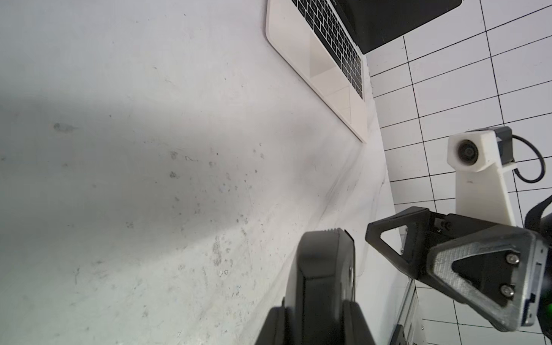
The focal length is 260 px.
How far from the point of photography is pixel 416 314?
638 mm

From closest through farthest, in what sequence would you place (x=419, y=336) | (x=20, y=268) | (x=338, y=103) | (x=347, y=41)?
(x=20, y=268)
(x=338, y=103)
(x=347, y=41)
(x=419, y=336)

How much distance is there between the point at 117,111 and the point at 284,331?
5.80 inches

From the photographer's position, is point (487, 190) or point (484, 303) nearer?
point (484, 303)

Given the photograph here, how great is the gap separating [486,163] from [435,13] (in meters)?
0.441

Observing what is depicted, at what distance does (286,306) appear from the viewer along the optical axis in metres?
0.081

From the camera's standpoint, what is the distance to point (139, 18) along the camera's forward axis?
17.7 centimetres

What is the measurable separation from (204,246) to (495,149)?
0.223m

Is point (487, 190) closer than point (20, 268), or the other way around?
point (20, 268)

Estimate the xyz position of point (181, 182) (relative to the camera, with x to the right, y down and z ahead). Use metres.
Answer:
(-0.065, 0.007, 0.185)

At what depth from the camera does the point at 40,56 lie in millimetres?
135

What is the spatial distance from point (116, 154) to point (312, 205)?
221 millimetres

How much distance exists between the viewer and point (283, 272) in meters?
0.260

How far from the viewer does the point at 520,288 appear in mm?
148

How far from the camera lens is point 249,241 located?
9.01 inches

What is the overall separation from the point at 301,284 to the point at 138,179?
5.08 inches

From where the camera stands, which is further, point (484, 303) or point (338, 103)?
point (338, 103)

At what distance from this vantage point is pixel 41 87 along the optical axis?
134mm

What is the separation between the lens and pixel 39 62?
0.134m

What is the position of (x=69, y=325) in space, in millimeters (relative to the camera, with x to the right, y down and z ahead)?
(-96, 67, 130)

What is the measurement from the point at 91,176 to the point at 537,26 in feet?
2.539

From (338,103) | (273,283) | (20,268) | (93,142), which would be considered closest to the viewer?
(20,268)

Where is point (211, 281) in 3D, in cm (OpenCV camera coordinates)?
(-4.6, 7.4, 19.3)
